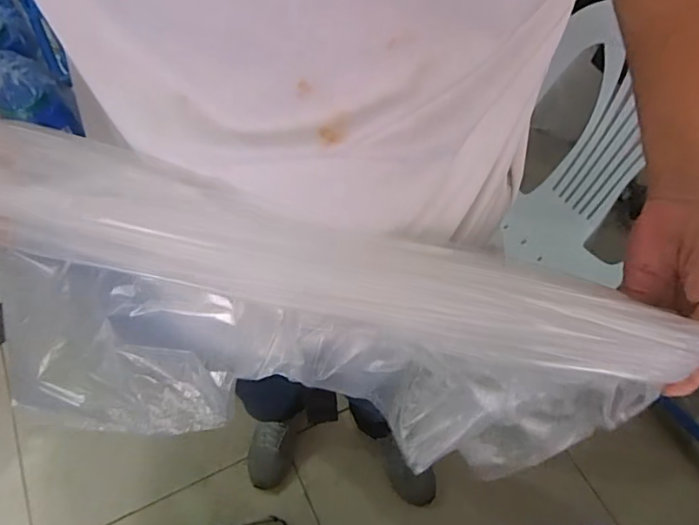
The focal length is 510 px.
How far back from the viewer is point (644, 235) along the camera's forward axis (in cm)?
35.8

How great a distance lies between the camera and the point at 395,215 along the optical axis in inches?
11.64

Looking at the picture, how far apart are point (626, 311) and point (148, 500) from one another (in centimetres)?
121.3

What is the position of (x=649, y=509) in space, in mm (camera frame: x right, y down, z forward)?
(670, 558, 1170)

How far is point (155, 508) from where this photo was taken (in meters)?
1.178

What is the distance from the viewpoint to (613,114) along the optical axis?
38.43 inches

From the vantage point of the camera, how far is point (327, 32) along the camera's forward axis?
21.5 cm

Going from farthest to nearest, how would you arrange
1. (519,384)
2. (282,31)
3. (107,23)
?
(519,384) > (107,23) > (282,31)

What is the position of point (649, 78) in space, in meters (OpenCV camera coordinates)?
(0.199, -0.121, 0.356)

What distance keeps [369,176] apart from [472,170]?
0.239 ft

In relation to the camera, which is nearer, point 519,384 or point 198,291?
point 198,291

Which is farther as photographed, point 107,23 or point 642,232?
point 642,232

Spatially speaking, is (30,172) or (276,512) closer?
(30,172)

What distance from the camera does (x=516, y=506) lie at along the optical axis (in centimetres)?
115.2

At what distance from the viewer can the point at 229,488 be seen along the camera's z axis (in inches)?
46.73

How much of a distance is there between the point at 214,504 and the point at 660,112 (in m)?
1.180

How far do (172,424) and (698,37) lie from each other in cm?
40.6

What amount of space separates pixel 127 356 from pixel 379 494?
103.1cm

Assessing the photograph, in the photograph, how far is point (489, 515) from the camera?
114.6 cm

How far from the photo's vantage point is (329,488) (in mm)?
1192

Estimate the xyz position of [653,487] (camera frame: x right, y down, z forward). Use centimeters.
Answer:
(69.3, 51.7, 119.5)

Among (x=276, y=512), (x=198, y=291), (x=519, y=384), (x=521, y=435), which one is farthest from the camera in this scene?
(x=276, y=512)

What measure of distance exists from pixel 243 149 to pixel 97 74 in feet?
0.277
